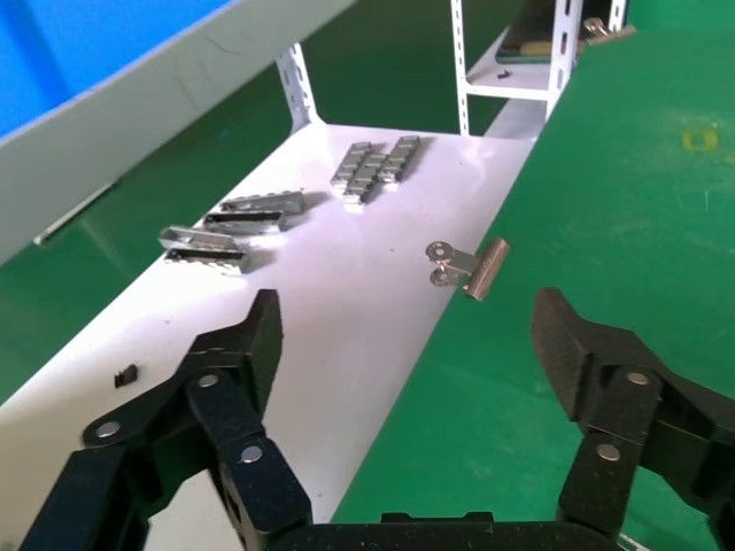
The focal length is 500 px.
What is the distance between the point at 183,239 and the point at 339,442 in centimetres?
40.0

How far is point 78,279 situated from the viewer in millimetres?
1958

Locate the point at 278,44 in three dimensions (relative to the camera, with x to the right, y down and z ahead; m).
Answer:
(-0.032, -0.083, 0.179)

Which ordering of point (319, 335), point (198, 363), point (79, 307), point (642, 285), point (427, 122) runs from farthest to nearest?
point (427, 122)
point (79, 307)
point (319, 335)
point (642, 285)
point (198, 363)

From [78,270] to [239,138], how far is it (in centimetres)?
99.6

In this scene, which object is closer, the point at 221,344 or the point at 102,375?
the point at 221,344

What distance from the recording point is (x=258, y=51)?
0.563ft

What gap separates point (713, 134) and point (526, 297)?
0.978ft

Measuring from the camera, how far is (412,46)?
9.004 feet

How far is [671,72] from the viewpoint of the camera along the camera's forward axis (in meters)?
0.601

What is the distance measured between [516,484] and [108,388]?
47.1 cm

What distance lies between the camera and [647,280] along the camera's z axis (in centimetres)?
38.6

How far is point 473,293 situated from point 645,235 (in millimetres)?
159

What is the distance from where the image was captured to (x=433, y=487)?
30.1 cm

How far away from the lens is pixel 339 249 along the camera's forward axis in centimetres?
64.8

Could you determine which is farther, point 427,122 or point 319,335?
point 427,122

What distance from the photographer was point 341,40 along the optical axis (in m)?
3.016

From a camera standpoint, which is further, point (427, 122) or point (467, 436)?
point (427, 122)

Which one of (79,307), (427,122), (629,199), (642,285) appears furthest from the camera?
(427,122)

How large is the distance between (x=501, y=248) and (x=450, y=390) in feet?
0.497

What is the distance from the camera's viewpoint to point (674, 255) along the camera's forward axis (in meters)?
0.400

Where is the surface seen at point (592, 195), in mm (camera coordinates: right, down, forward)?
(212, -75, 470)

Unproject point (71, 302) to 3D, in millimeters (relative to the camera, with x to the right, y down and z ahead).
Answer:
(-1108, 102, 1872)
